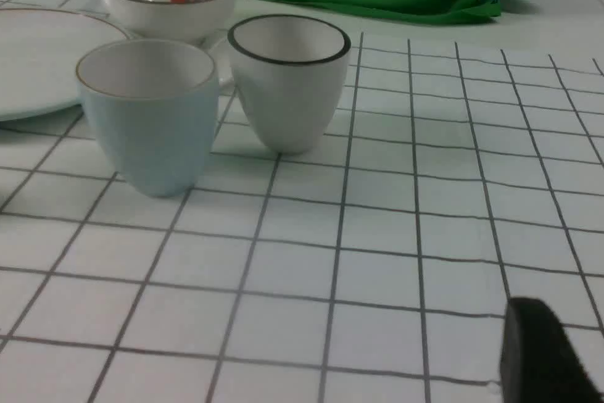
In this picture, how far from the camera is the cup seen at column 148, row 79? A rough figure will do.
Answer: I'd estimate 0.35 m.
How long is the cup seen at column 148, row 79 in actual size? A rough figure will do.
Answer: Roughly 0.10 m.
Give me the direct distance from the bowl seen at column 165, row 12 to the cup seen at column 148, row 79. A rough figure will do.
Answer: Best guess: 0.12 m.
